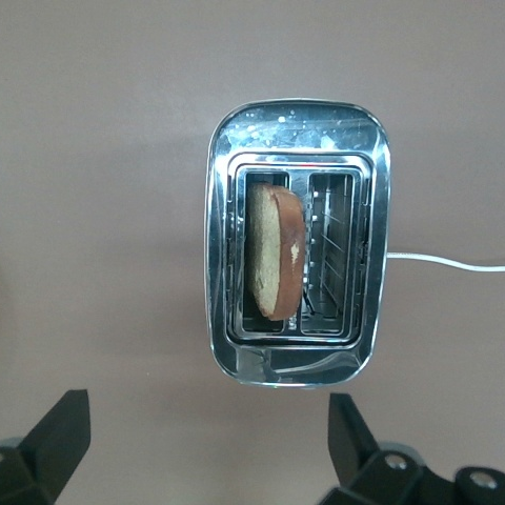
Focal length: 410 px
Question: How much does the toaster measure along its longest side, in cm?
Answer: 24.9

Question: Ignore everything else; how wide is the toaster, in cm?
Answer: 15.4

